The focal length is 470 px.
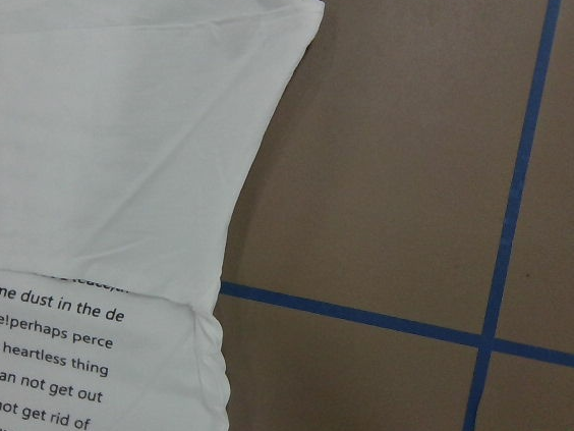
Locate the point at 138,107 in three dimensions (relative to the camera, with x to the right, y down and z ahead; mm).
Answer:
(-115, -84, 366)

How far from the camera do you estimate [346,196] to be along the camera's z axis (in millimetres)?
363

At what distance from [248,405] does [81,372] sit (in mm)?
129

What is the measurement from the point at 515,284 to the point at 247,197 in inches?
8.49

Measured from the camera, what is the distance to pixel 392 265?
361 millimetres

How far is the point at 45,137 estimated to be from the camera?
0.37 meters

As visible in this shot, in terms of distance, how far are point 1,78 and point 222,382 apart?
0.955ft

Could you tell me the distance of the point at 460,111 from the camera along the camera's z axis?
363 mm

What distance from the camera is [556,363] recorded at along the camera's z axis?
1.168ft

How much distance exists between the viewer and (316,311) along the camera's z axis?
361 millimetres

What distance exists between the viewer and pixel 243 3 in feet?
1.21

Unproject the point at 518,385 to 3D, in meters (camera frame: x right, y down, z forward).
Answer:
(0.176, 0.129, 0.356)

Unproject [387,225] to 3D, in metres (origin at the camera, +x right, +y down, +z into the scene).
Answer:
(0.077, 0.008, 0.362)

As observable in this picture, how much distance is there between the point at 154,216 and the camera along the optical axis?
14.28 inches

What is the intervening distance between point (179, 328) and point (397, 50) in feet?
0.89

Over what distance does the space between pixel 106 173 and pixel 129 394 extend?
0.555 ft

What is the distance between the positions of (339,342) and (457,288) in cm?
9.9

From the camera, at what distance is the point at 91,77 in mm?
368
